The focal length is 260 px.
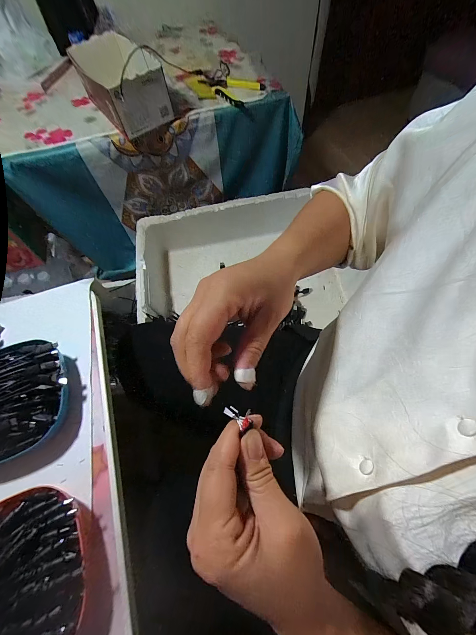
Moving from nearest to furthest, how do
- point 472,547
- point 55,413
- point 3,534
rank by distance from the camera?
point 472,547 → point 3,534 → point 55,413

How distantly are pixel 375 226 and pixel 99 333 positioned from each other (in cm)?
38.4

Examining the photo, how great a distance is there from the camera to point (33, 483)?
29.2 centimetres

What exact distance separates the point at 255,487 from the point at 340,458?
0.282 feet

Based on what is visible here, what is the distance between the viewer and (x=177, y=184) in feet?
2.366

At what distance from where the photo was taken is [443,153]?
200 mm

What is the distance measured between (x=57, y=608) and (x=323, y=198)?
47.0 centimetres

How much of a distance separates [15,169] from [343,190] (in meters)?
0.668

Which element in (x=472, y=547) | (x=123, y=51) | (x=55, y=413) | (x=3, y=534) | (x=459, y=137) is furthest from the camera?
(x=123, y=51)

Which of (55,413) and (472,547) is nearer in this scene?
(472,547)

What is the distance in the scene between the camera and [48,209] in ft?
2.115

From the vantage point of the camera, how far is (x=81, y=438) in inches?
12.31

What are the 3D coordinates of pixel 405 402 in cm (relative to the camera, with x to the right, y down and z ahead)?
(12.0, 6.1, 18.8)

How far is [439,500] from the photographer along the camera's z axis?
0.160 m

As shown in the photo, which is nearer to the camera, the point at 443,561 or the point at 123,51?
the point at 443,561

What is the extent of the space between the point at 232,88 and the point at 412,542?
839 mm

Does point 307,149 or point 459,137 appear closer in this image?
point 459,137

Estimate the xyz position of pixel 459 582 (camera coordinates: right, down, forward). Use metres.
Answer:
(0.120, 0.144, 0.143)

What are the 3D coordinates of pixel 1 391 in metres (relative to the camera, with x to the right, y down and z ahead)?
(-0.271, 0.085, 0.301)

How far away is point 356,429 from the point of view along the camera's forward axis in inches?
8.31

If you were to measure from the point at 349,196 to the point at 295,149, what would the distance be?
23.64 inches

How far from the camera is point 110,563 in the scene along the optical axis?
0.256m

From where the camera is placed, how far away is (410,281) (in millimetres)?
208
